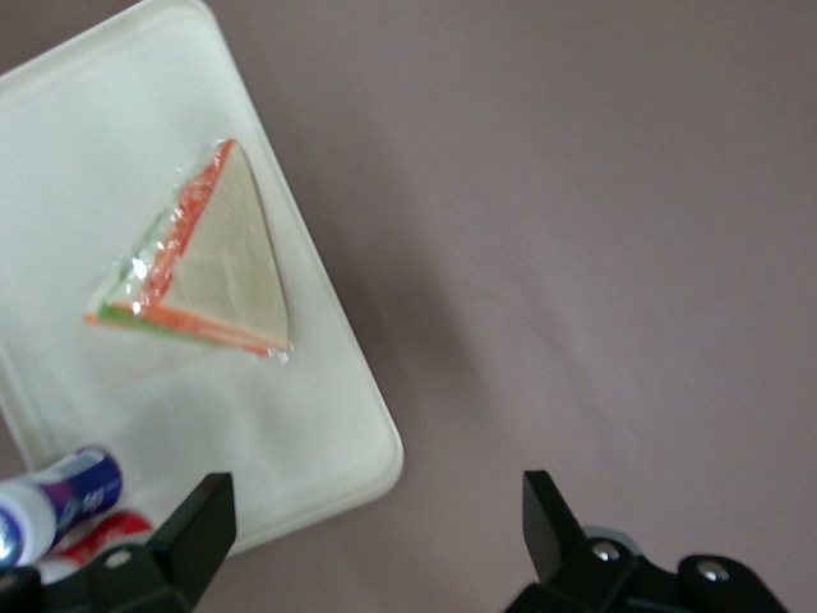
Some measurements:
In the gripper's frame of reference, is the tray at (123,102) up or down from the jaws' axis, and how much? Give it in inches. Answer: up by 6.9
In the gripper's frame of reference, is the blue-capped bottle at (44,503) up or down from the jaws' axis, and how much? Give it in inches. Answer: down by 3.3
how far sideways is the tray at (123,102) from the tool tip
Give it in inches. Answer: left by 7.9
Should you shift left or right to be lined up with the blue-capped bottle at (44,503)? Answer: left
gripper pushed 10 inches where it points... still short of the blue-capped bottle at (44,503)? (yes/no) Answer: no
Measured only along the gripper's pointing direction, how far away from the fingertips is the tray at (123,102)? Give it in inches. Just the number. Answer: 8.7
